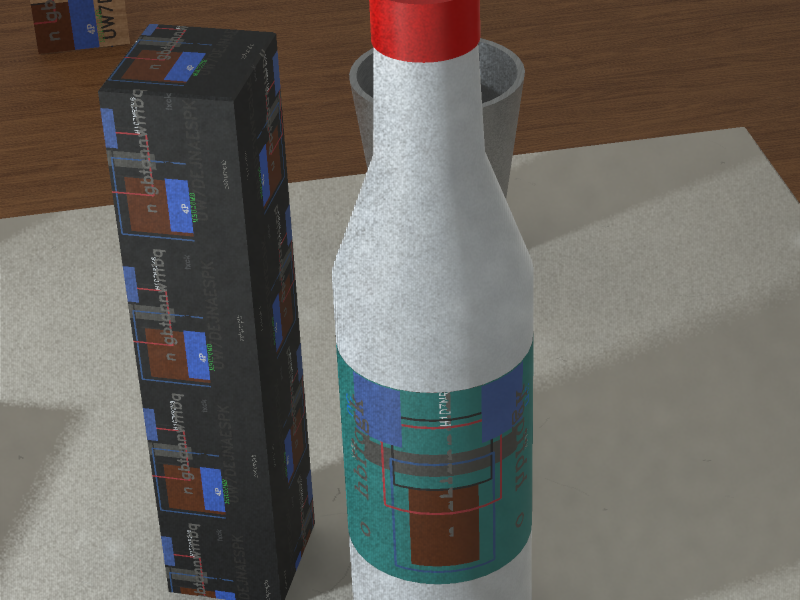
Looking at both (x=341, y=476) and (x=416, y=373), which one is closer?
(x=416, y=373)

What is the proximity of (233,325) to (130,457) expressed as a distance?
15.4cm

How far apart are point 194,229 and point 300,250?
0.270 metres

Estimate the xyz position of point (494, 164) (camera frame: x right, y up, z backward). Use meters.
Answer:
(0.039, 0.056, -0.768)

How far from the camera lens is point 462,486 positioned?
0.557 metres

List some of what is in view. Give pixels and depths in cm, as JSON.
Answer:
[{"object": "box", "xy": [213, 304], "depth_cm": 56.2}]

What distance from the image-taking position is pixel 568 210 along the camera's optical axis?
838 mm

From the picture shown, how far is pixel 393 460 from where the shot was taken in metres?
0.554

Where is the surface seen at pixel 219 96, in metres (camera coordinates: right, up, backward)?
(-0.051, 0.057, -0.521)

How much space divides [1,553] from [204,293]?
157mm

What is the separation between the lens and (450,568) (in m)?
0.575

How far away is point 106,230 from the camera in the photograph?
0.837 metres

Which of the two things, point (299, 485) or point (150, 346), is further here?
point (299, 485)

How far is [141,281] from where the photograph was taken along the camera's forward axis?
0.563 metres

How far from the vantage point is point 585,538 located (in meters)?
0.653

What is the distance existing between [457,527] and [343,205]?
1.008 feet

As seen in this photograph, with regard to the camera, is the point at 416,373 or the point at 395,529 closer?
the point at 416,373

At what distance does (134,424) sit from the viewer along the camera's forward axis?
28.23 inches
